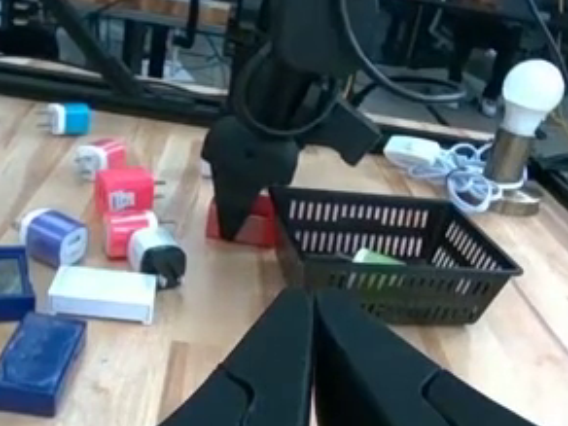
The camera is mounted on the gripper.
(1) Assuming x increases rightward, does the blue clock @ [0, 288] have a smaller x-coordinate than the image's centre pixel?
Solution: yes
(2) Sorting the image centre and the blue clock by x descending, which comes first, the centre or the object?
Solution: the centre
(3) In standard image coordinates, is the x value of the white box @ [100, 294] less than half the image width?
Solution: yes
